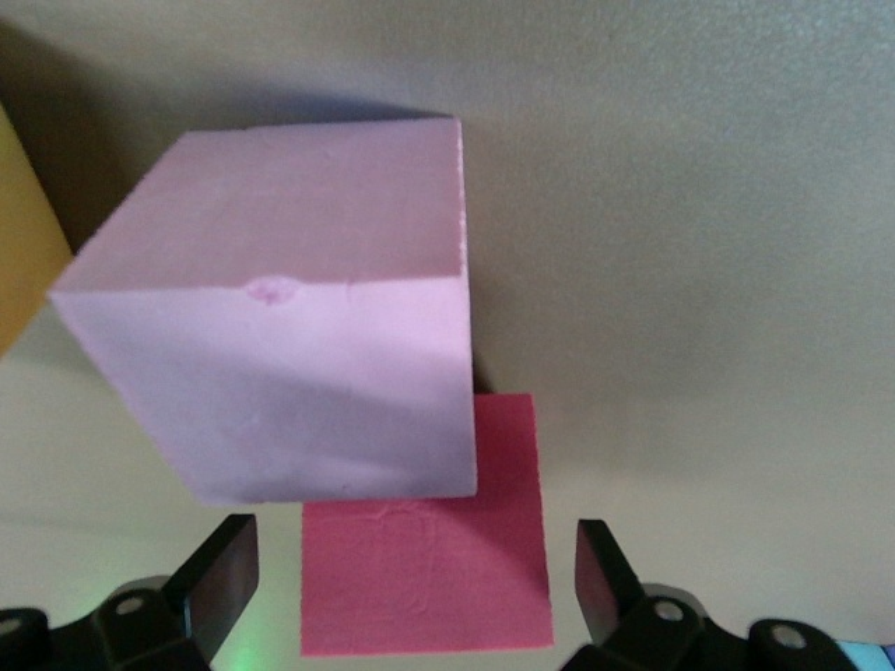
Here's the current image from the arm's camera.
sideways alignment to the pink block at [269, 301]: left: 1.6 centimetres
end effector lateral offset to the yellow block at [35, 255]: left: 8.9 centimetres
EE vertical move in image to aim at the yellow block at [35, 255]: up
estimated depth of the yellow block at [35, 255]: 12.9 centimetres
